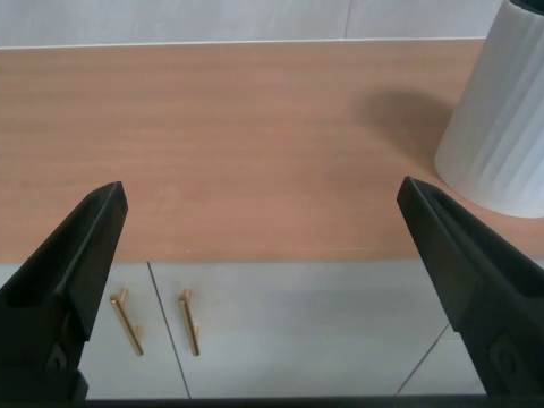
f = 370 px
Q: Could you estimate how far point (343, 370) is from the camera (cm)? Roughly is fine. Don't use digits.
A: Sixty-four centimetres.
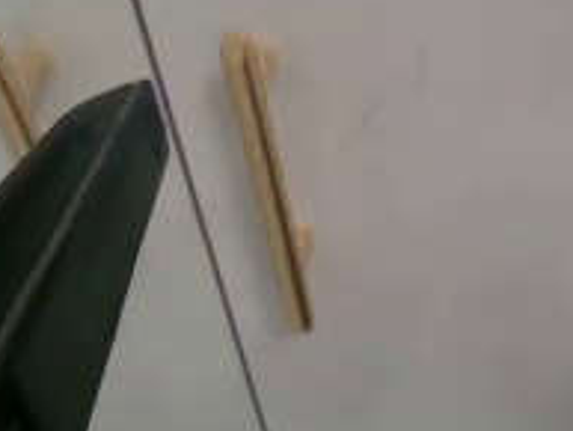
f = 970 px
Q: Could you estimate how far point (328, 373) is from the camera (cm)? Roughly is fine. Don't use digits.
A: Forty-six centimetres.
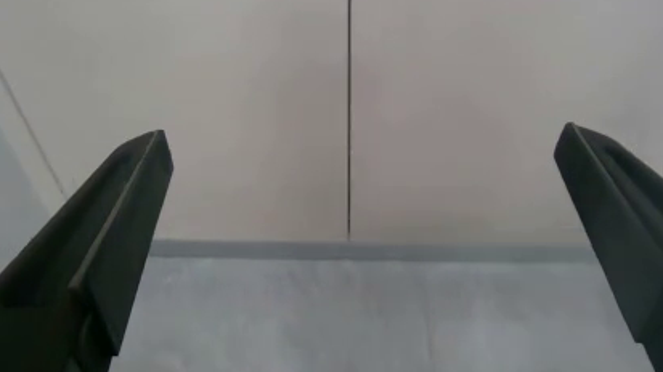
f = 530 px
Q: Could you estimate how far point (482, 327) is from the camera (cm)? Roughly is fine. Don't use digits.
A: Eighty-three centimetres.
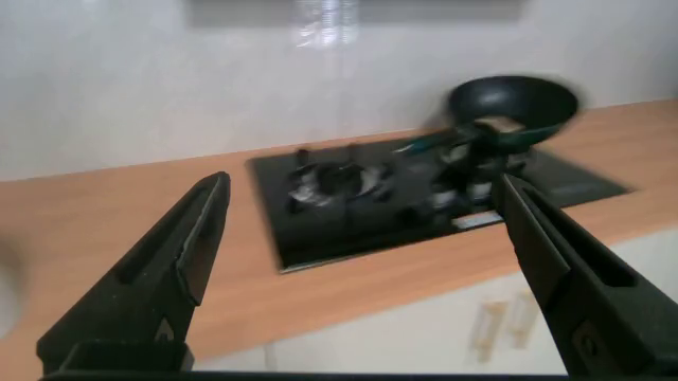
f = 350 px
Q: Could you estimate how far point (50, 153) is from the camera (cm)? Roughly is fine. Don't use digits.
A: Seventy-four centimetres.
